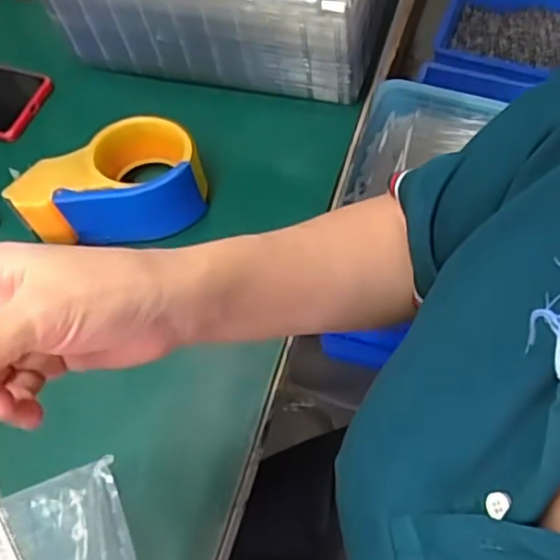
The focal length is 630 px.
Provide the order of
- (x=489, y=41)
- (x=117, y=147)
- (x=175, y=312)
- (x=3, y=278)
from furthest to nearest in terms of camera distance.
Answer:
(x=489, y=41), (x=117, y=147), (x=175, y=312), (x=3, y=278)

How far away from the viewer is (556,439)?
0.193 metres

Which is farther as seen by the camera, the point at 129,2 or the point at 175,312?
the point at 129,2

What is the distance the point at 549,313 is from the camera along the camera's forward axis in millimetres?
192

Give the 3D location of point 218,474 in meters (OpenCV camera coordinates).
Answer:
(-0.054, 0.178, 0.580)

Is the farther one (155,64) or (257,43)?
(155,64)

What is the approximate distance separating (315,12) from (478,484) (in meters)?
0.404

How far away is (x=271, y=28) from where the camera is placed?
526 millimetres

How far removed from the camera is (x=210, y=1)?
0.527 meters

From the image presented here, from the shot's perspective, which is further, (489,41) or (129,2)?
(489,41)

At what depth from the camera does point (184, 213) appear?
0.520m

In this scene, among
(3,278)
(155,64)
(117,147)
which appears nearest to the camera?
(3,278)

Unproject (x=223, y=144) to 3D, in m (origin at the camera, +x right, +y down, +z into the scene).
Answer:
(-0.056, -0.139, 0.661)

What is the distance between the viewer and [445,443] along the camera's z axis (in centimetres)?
25.5

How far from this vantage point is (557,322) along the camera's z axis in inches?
7.47

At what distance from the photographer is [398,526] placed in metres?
0.264

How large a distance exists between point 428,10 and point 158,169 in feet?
4.865

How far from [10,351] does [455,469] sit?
0.587 feet

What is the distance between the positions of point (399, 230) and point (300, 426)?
0.306 meters

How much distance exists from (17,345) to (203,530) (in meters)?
0.365

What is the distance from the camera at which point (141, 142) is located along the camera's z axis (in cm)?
53.6

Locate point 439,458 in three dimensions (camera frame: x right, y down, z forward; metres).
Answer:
(0.067, 0.075, 0.256)

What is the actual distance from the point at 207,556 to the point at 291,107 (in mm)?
411
